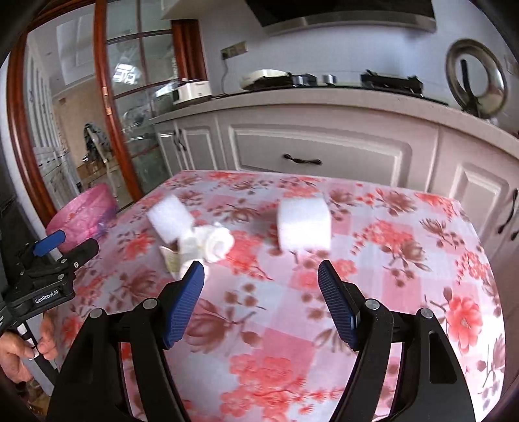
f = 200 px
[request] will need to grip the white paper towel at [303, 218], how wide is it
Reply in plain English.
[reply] 0.068 meters
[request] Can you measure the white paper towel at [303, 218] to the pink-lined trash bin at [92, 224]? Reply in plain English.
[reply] About 0.478 meters apart.
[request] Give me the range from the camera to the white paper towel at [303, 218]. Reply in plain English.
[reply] 0.247 meters or so.
